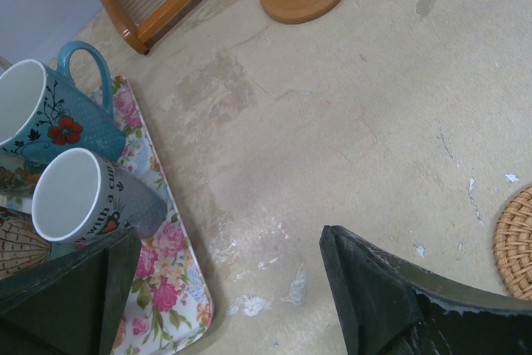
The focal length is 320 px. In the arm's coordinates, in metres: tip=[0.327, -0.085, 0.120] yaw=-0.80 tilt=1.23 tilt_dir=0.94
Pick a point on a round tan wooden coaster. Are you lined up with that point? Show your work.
Round tan wooden coaster: at (524, 247)
Going straight down, the gripper lands at: (296, 258)
Gap right in the picture ≈ 0.137 m
Gap up in the picture ≈ -0.002 m
Picture right, in the arm's axes = (cos(yaw), sin(yaw)) = (cos(-0.80), sin(-0.80)) = (0.697, -0.717)
Picture up, in the arm's axes = (-sin(yaw), cos(yaw)) = (0.717, 0.697)
Move = gap right × picture right + gap up × picture up = 0.137 × (0.697, -0.717) + (-0.002) × (0.717, 0.697) = (0.094, -0.100) m
Target = tip + move = (0.327, -0.085) + (0.094, -0.100) = (0.421, -0.185) m
Distance to move = √(0.094² + (-0.100)²) = 0.137 m
Lined up (within 0.02 m)? 0.137 ≥ 0.02, so no
